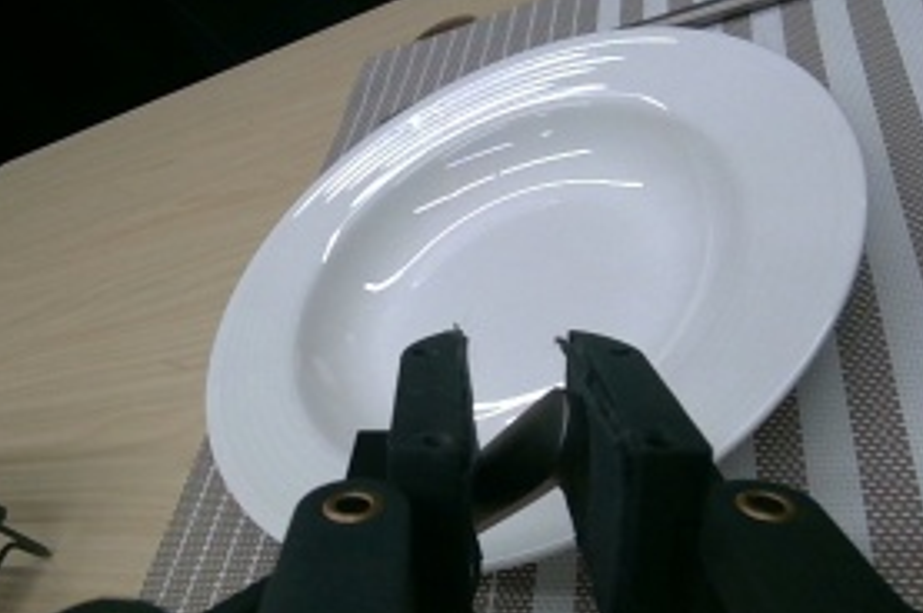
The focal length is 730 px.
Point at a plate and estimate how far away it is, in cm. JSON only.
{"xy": [611, 191], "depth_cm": 26.2}
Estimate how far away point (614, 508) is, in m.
0.077
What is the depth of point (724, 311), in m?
0.185
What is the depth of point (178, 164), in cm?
49.8
